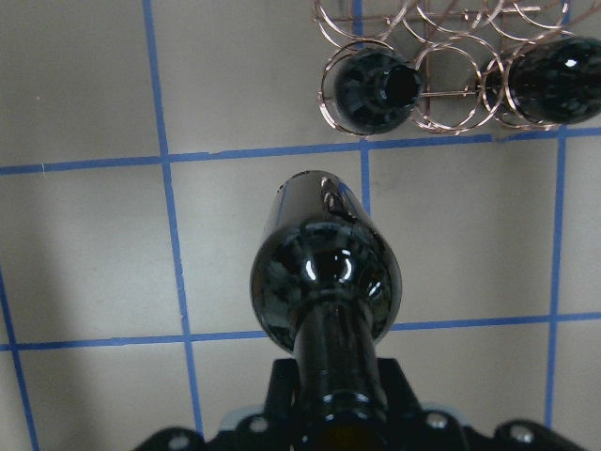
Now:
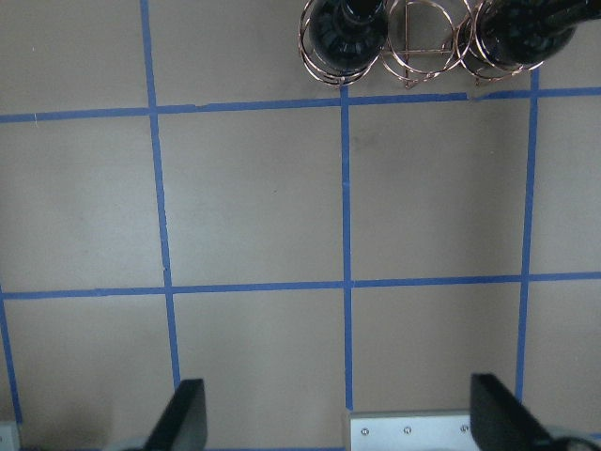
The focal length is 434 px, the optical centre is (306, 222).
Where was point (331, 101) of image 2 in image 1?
[349, 146]
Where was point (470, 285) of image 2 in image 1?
[495, 327]
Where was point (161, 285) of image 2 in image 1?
[180, 333]
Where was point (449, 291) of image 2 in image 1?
[474, 334]
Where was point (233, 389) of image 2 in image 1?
hidden
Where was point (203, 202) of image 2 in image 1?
[219, 250]
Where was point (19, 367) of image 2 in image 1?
[38, 416]
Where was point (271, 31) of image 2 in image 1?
[287, 74]
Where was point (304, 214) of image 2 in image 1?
hidden
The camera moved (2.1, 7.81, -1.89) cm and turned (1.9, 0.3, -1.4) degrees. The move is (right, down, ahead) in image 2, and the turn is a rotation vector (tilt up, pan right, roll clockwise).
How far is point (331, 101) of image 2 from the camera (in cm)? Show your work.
Match in image 1: (349, 146)
Lens distortion: small
With the camera's turn undone = (349, 146) rotated by (-1.9, -0.3, 1.4) degrees = (348, 162)
Parallax in y = 162 − 101 = 61 px
Pixels from centre = 162 − 222 = -60 px
Depth = (focal length × move down − pixels from centre × move ahead) / parallax = (434 × 7.81 − (-60) × (-1.89)) / 61 = (3389.54 − 113.4) / 61 = 3276.14 / 61 = 53.7 cm
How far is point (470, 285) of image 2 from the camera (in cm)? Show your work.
Match in image 1: (495, 327)
Lens distortion: small
With the camera's turn undone = (495, 327) rotated by (-1.9, -0.3, 1.4) degrees = (491, 347)
Parallax in y = 347 − 285 = 62 px
Pixels from centre = 347 − 222 = 125 px
Depth = (focal length × move down − pixels from centre × move ahead) / parallax = (434 × 7.81 − 125 × (-1.89)) / 62 = (3389.54 − (-236.25)) / 62 = 3625.79 / 62 = 58.5 cm
